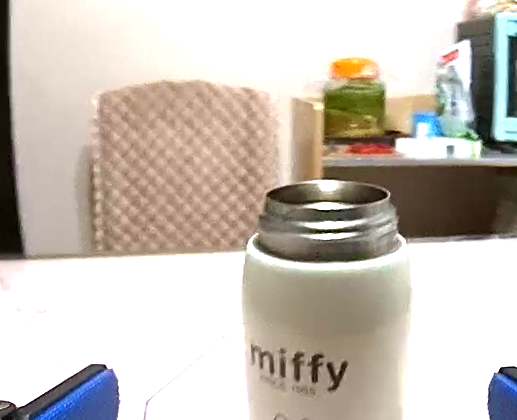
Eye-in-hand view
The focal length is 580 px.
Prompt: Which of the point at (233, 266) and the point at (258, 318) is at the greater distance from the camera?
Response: point at (233, 266)

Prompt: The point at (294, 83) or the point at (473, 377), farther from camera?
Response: point at (294, 83)

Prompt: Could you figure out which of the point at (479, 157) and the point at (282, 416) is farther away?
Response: point at (479, 157)

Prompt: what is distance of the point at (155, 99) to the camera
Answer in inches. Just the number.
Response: 50.8

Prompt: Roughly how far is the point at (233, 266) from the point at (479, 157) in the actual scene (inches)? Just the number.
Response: 28.6

